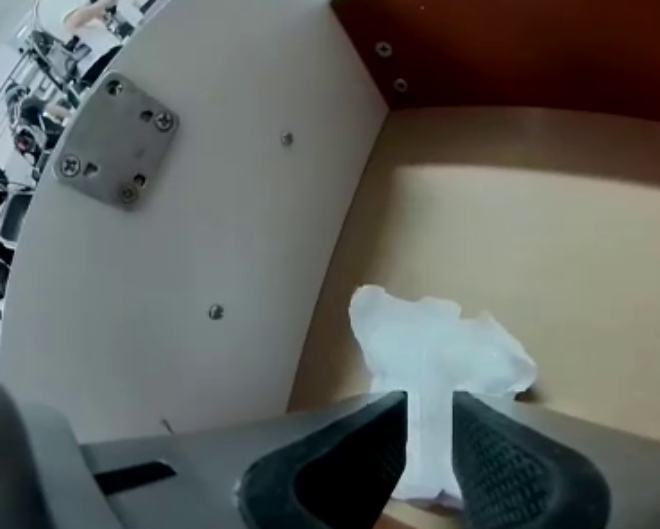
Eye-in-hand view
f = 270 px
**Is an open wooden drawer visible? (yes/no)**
Yes.

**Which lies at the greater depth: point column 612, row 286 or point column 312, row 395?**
point column 312, row 395

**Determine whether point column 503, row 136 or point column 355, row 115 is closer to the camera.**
point column 503, row 136

